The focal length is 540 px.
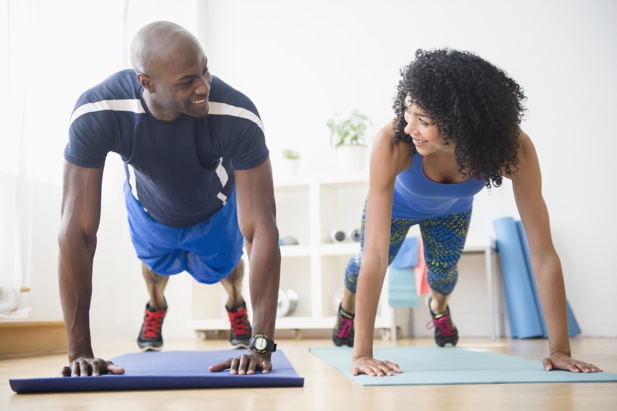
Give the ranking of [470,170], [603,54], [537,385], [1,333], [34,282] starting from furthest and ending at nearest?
[603,54], [34,282], [1,333], [470,170], [537,385]

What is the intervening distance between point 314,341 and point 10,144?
211 cm

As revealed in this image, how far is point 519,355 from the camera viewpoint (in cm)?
221

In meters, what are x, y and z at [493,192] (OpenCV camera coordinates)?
(1.26, -0.09, 3.70)

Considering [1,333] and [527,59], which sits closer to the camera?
[1,333]

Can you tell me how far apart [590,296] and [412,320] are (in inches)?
45.3

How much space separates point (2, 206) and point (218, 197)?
4.34 ft

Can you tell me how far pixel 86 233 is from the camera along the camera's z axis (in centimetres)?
158

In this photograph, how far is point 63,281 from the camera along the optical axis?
5.03 ft

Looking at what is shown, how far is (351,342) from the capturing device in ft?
8.82

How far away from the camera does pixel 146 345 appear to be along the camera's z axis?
2602mm

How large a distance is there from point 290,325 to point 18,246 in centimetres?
174

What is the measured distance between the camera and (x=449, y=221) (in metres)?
2.28

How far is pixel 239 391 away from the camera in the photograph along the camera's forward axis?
4.24ft

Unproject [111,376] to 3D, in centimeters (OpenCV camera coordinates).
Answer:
(-49, 42, 133)

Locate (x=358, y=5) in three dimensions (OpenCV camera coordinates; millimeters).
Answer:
(393, -1576, 4262)

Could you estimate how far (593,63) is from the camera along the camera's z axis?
3660mm

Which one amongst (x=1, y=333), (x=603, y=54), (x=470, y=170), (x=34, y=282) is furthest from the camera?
(x=603, y=54)

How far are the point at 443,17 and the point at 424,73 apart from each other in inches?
109

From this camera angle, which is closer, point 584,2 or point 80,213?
point 80,213

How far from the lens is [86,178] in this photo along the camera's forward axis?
158cm

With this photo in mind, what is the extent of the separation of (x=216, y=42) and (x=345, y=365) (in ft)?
11.7

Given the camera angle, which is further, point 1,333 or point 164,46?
point 1,333
